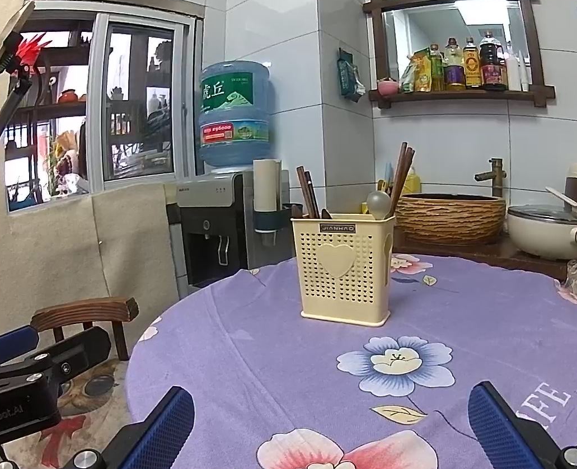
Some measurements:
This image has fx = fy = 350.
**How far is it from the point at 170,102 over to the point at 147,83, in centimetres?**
14.0

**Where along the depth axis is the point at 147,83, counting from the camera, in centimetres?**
125.2

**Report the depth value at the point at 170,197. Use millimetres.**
1264

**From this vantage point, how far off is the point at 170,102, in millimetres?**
1293

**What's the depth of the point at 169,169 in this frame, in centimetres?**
132.6

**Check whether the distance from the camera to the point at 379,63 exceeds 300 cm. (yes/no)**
No

